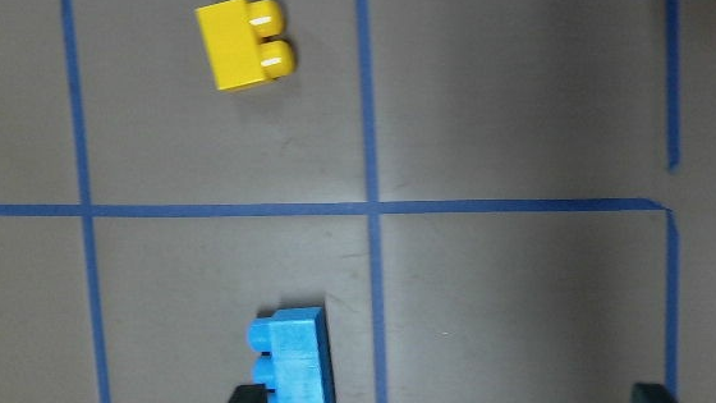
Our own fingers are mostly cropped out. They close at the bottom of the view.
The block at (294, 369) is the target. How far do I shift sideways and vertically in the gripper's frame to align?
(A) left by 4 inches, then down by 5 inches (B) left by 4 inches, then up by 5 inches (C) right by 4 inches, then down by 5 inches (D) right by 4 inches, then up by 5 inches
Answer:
(A)
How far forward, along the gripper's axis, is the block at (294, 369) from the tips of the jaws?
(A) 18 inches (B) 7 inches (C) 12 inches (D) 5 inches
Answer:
(C)
